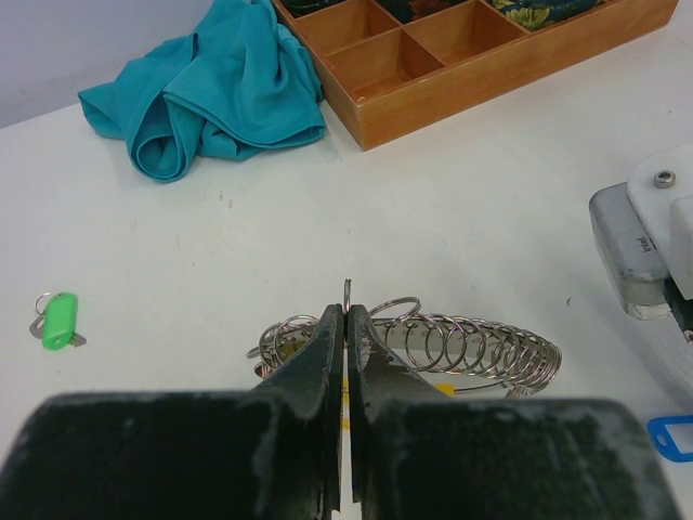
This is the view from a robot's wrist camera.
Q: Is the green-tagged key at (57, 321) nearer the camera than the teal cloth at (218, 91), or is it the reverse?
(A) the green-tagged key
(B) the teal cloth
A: (A)
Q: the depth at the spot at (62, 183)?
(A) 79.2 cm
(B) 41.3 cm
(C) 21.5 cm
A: (B)
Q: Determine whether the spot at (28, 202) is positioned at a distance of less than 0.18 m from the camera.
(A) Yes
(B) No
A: (B)
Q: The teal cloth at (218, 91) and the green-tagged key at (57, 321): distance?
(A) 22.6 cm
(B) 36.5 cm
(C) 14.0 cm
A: (A)
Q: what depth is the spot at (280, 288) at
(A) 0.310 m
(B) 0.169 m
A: (A)
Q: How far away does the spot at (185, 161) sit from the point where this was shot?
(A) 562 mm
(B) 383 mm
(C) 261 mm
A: (B)
